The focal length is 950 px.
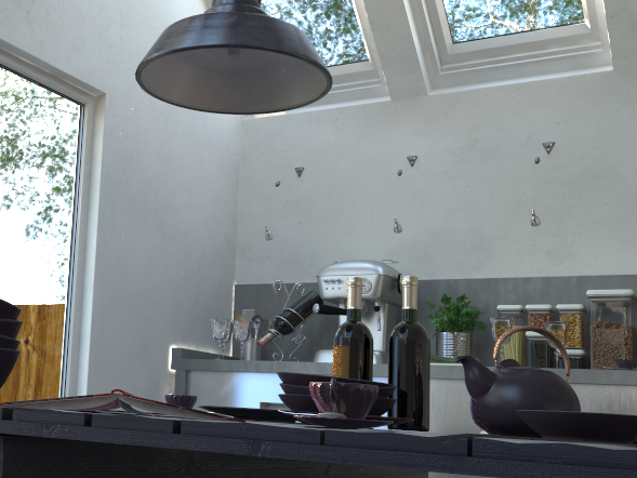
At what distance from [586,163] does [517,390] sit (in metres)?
2.57

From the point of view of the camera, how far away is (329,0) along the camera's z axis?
4.68 metres

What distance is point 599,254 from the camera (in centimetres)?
419

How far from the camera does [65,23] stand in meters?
3.73

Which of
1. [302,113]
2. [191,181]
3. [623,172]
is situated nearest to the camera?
[623,172]

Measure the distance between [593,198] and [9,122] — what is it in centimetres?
244

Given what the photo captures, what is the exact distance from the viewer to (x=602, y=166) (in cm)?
425

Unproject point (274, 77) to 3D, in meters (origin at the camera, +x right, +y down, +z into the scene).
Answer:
(-0.10, -0.38, 2.24)

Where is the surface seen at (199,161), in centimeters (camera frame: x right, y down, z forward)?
(-58, -38, 463)

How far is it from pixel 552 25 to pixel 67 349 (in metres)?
2.57

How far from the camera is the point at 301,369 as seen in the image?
401 centimetres

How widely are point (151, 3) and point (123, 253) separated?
46.8 inches

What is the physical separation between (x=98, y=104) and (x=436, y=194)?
161 cm

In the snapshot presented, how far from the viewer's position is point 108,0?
4.01 metres

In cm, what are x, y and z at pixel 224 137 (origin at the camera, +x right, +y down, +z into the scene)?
(-48, -52, 487)

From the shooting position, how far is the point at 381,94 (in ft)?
15.8

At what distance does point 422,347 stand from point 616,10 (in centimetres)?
253

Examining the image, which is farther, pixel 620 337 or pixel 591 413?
pixel 620 337

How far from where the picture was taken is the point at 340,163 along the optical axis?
476 cm

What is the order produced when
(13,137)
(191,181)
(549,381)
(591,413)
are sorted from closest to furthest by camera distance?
(591,413) → (549,381) → (13,137) → (191,181)

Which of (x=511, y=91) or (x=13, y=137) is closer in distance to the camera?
(x=13, y=137)

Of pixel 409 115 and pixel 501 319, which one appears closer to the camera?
pixel 501 319

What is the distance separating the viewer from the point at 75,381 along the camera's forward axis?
3.74 meters
